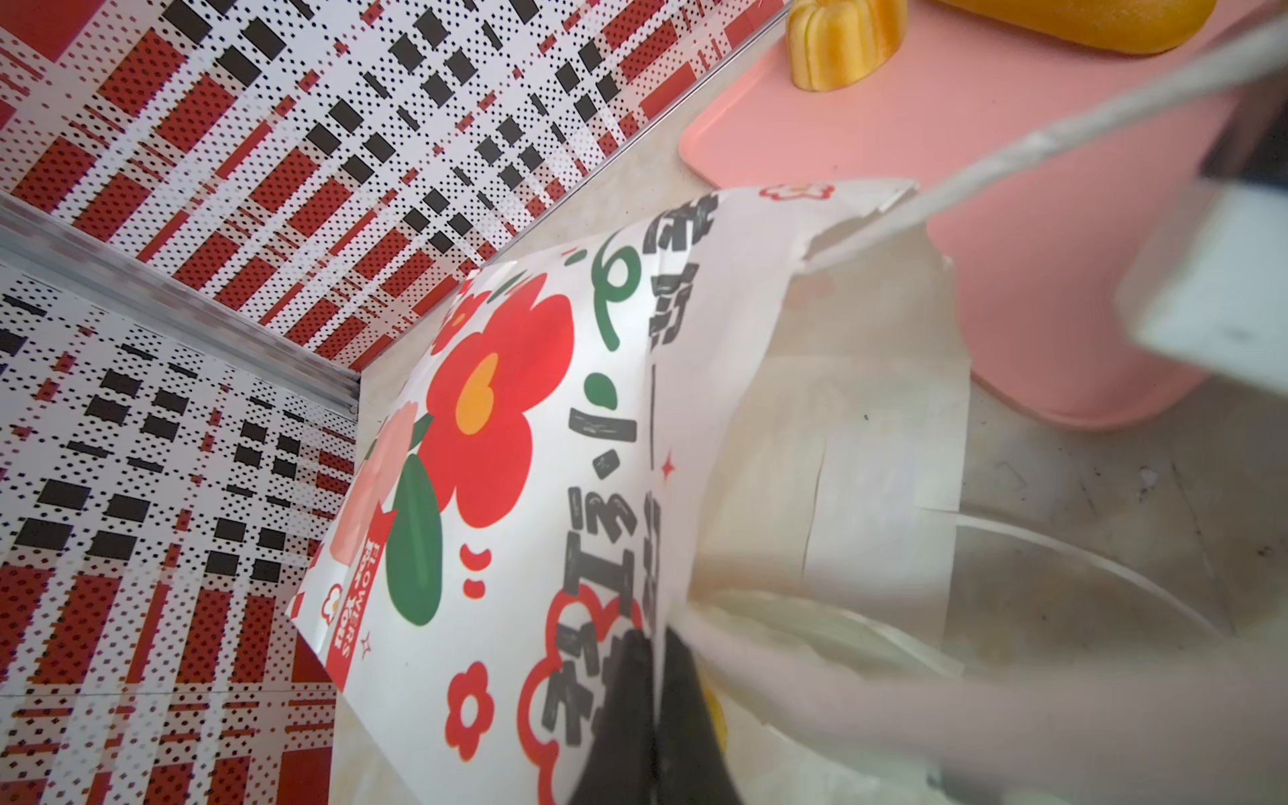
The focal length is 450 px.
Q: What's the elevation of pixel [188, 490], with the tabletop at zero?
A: It's 9.8 centimeters up.
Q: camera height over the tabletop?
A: It's 24.6 centimeters up.
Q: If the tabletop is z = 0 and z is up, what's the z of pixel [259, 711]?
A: It's 1.5 centimeters up.
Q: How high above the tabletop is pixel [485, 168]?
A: Its height is 5.4 centimeters.
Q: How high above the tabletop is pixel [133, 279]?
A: Its height is 19.4 centimeters.
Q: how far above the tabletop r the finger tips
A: I'd estimate 15.1 centimeters.
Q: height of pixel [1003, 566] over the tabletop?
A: Its height is 0.0 centimeters.
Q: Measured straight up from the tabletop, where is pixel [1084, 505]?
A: Its height is 0.0 centimeters.
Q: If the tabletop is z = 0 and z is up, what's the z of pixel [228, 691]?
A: It's 3.8 centimeters up.
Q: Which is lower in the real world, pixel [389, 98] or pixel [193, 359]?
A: It's pixel [193, 359].
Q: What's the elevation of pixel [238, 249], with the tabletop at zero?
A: Its height is 15.3 centimeters.
